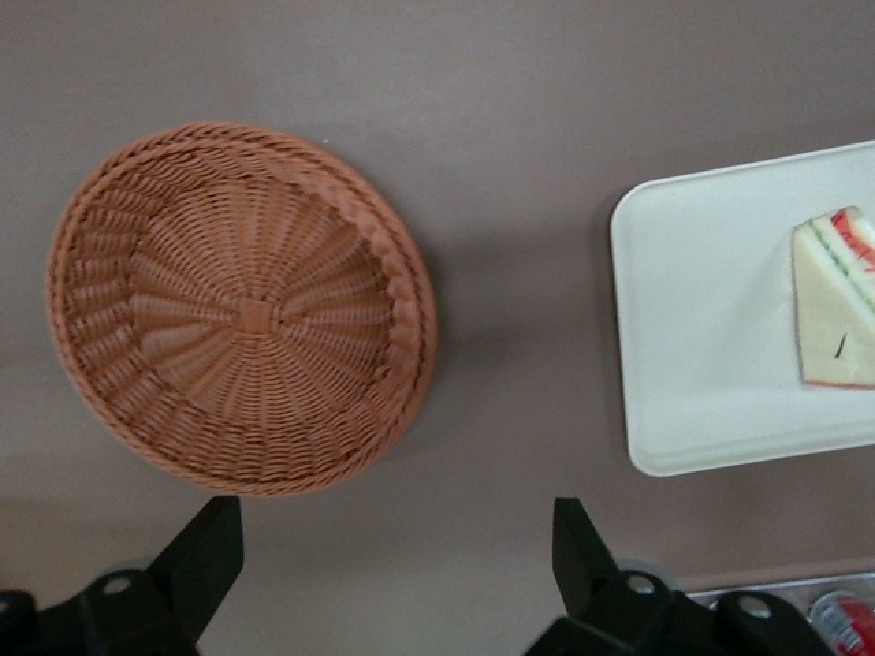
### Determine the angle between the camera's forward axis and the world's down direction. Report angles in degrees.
18

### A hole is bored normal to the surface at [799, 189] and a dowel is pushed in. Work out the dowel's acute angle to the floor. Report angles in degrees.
90

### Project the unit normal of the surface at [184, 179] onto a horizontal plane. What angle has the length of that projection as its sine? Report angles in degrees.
57

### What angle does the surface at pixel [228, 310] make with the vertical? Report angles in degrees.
88

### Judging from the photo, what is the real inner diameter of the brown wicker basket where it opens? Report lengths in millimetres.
275

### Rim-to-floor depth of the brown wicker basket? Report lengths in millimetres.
46

